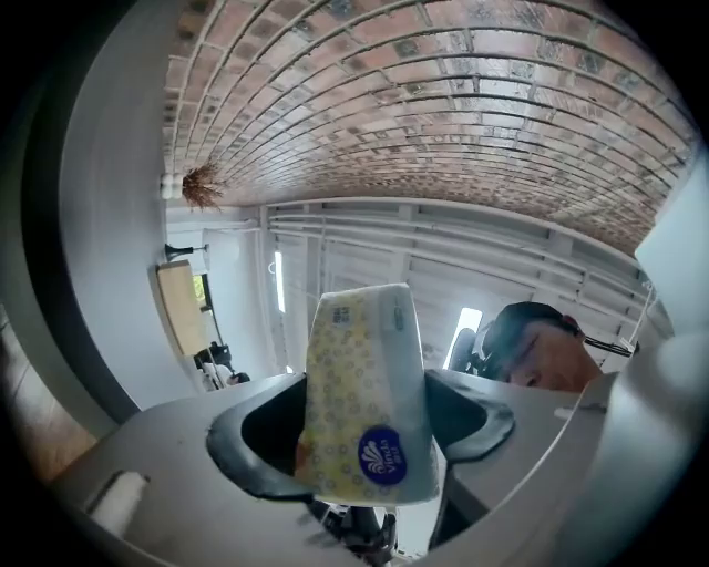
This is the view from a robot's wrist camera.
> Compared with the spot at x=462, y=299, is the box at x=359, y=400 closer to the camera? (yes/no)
yes
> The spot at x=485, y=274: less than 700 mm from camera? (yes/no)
no
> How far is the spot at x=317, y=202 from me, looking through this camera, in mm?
Estimated at 2064 mm.
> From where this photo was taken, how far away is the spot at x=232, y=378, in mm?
Roughly 1546 mm from the viewpoint.
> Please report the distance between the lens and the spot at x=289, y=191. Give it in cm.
Looks like 154.0 cm.
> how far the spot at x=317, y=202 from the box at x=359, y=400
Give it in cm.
Estimated: 235.5 cm.
